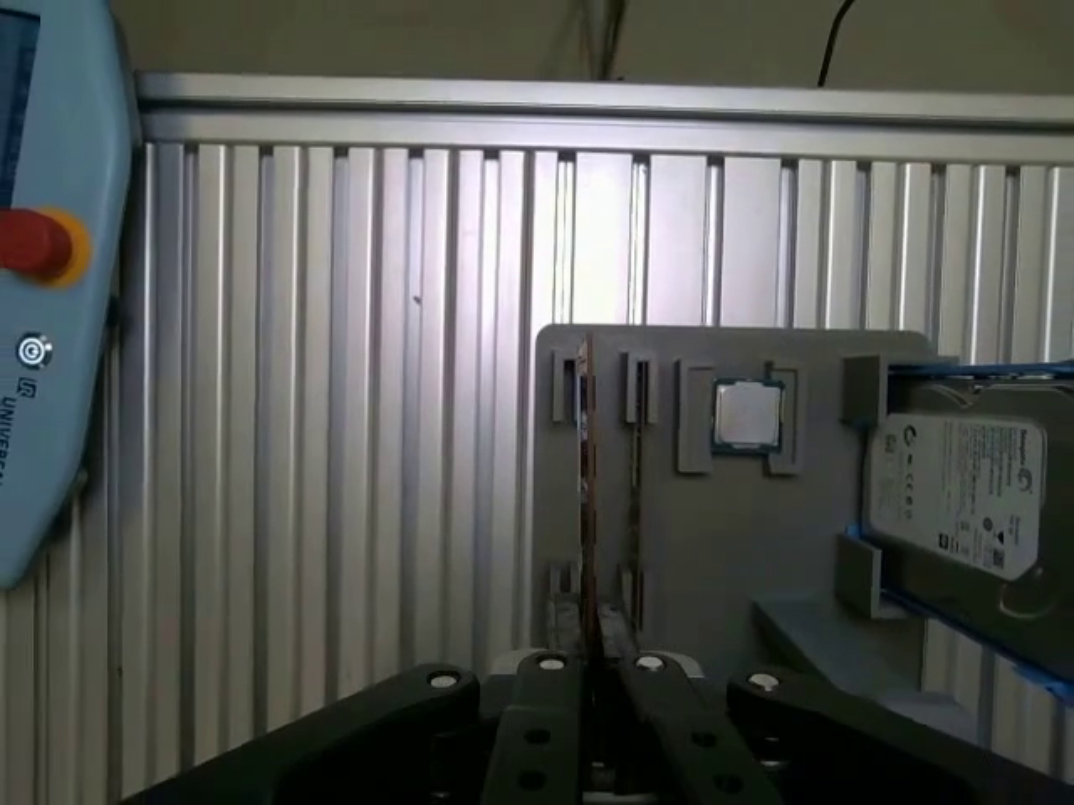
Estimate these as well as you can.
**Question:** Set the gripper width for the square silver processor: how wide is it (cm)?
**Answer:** 3.4 cm.

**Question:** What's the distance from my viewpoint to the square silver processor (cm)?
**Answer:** 33.3 cm.

